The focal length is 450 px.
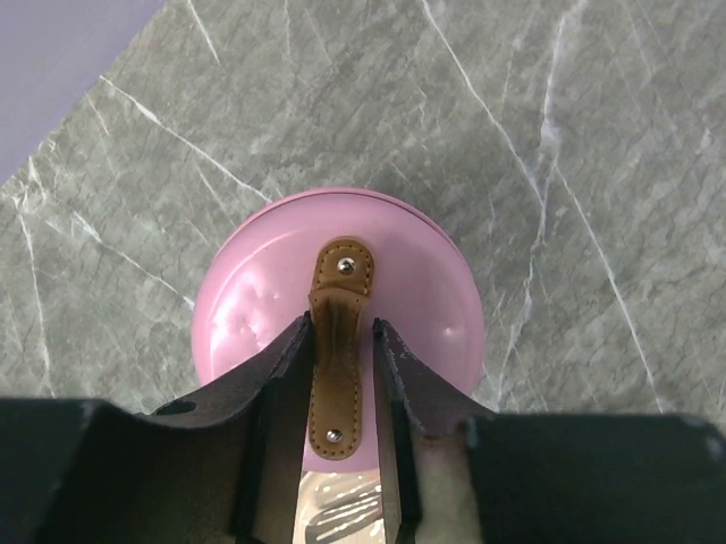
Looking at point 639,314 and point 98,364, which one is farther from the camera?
point 98,364

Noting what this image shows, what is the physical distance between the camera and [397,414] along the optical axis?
0.236 ft

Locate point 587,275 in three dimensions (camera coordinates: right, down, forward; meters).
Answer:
(0.158, 0.001, 0.310)

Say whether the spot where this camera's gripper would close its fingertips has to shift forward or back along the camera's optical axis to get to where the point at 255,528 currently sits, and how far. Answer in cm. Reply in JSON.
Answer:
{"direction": "back", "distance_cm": 8.0}

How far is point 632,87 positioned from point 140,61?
0.357 metres

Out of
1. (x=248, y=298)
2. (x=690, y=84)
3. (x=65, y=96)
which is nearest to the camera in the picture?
(x=248, y=298)

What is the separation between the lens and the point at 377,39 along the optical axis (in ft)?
1.038

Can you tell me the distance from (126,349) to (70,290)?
6.4cm

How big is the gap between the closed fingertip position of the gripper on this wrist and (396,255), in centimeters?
3.0

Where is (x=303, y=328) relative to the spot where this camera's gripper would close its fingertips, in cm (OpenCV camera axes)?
(-1.1, -0.2, -1.9)

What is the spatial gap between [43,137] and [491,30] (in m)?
0.347

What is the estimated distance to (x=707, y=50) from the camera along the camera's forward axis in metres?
0.297

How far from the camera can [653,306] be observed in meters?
0.307

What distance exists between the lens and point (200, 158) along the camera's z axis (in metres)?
0.332

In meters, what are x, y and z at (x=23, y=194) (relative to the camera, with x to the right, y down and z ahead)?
(-0.266, -0.064, 0.346)

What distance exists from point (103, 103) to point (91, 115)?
0.044 feet

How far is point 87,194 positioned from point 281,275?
0.272 meters

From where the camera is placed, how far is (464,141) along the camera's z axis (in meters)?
0.314

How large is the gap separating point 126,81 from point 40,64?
0.053 meters

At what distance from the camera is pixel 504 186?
313 millimetres

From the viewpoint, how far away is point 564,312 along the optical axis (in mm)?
313

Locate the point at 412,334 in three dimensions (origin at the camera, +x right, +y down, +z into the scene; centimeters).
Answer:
(1.8, 2.1, 15.7)

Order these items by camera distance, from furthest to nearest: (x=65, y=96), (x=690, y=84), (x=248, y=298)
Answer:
(x=65, y=96) → (x=690, y=84) → (x=248, y=298)

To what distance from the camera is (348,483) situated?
1.056ft

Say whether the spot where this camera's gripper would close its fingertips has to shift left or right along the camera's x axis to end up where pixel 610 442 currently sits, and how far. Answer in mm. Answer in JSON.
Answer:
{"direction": "right", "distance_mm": 24}

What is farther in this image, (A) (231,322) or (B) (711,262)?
(B) (711,262)

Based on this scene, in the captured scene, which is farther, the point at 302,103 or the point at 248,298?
the point at 302,103
